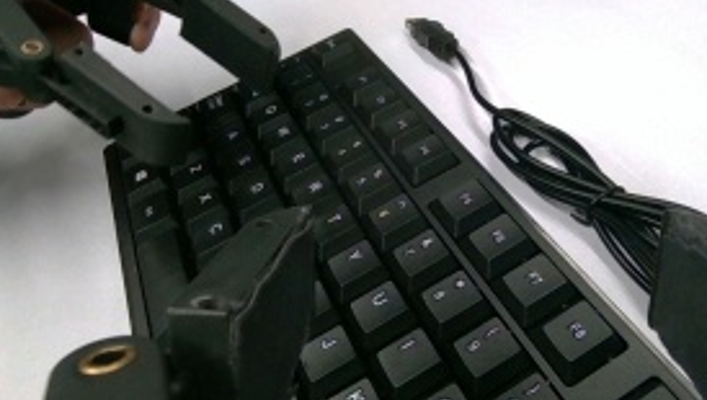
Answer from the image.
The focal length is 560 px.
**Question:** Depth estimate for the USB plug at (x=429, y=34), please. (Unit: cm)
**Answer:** 27.5 cm

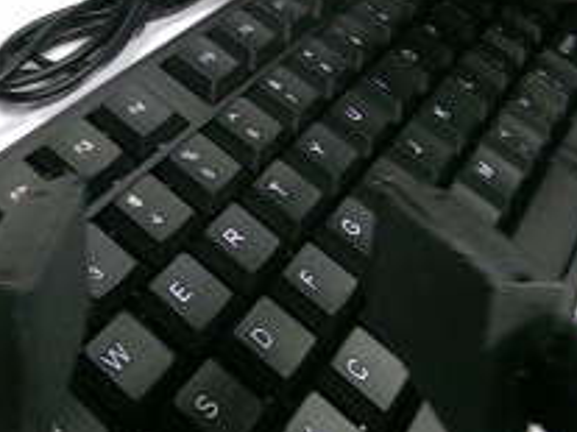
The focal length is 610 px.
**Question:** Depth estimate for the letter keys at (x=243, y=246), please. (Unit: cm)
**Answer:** 13.8 cm

